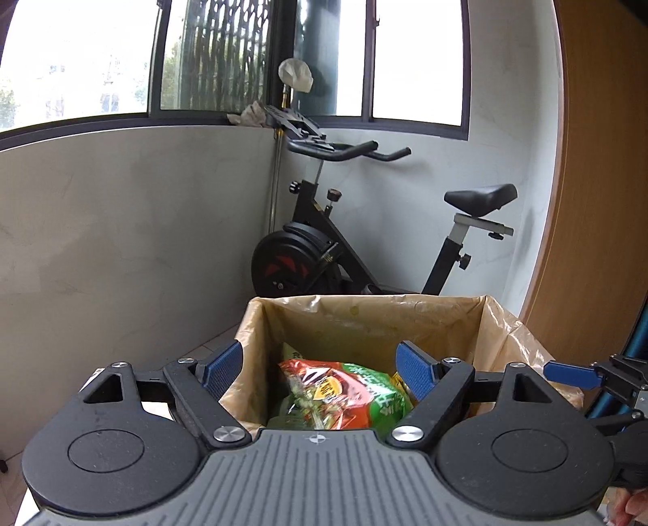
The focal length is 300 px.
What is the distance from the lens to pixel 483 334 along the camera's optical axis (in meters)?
0.30

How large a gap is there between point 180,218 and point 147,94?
0.55 m

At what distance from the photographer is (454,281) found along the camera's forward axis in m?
1.17

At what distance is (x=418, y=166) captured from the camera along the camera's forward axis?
1127 mm

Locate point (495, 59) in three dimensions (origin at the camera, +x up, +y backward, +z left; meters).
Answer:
(0.831, -0.796, -0.672)

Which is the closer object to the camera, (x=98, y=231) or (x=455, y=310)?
(x=455, y=310)

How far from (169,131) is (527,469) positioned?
1128 millimetres

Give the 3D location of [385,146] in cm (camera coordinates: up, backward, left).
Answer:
(52.9, -115.5, -26.3)

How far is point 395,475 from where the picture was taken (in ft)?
0.15

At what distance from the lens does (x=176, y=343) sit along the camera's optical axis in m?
1.11

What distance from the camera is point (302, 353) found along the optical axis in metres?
0.33

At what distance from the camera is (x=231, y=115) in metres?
1.13

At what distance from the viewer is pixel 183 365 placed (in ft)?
0.31

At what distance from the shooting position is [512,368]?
8.6 cm

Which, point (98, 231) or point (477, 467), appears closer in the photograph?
point (477, 467)

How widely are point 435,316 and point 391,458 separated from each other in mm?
272

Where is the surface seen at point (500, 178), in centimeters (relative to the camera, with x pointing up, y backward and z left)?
(36.4, -95.9, -67.5)

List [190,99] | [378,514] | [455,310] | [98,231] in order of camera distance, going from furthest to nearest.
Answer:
1. [190,99]
2. [98,231]
3. [455,310]
4. [378,514]

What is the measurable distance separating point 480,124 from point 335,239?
0.73m

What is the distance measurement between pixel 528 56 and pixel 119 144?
1490mm

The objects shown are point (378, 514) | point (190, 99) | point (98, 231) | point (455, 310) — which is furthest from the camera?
point (190, 99)

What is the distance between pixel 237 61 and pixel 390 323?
1.47 meters

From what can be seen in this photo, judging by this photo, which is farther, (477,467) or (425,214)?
(425,214)
